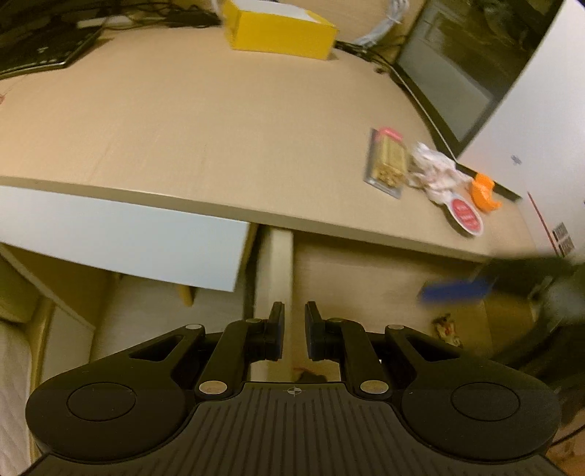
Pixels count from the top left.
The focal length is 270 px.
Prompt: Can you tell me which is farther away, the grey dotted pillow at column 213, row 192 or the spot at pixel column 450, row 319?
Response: I can't find the grey dotted pillow in this picture.

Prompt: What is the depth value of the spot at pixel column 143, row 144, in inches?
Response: 8.6 inches.

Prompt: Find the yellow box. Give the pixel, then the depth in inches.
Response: column 278, row 29, 14.8 inches

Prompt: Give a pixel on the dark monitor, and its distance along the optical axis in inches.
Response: column 446, row 80, 14.1 inches

